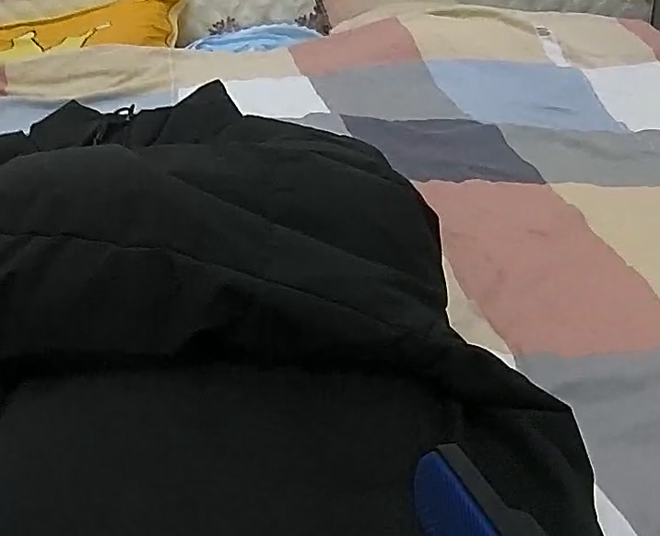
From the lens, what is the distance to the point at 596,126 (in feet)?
2.239

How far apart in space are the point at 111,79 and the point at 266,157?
52.7 cm

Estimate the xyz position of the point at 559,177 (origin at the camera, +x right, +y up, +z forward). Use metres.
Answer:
(0.245, 0.093, 0.558)

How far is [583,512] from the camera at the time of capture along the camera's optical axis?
0.200 metres

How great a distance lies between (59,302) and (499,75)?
68.8cm

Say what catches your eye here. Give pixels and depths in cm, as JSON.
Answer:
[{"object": "blanket", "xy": [600, 247], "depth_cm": 45.7}, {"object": "pillow", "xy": [47, 34], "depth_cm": 81.2}, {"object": "jacket", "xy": [147, 266], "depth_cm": 24.2}, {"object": "checked quilt", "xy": [646, 266], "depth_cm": 44.0}]

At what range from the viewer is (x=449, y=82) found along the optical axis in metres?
0.728

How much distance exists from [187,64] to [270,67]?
0.125 meters

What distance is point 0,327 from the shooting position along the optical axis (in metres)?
0.230

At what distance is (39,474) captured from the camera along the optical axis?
0.617 feet

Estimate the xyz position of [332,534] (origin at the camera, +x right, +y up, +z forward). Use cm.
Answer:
(0.5, -9.7, 19.4)

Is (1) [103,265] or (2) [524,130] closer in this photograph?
(1) [103,265]

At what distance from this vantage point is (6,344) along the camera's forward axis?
23.2 centimetres

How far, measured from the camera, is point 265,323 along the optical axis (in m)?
0.250

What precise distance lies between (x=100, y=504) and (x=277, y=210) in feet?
0.553

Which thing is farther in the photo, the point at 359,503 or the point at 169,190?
the point at 169,190

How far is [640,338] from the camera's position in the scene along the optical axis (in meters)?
0.364
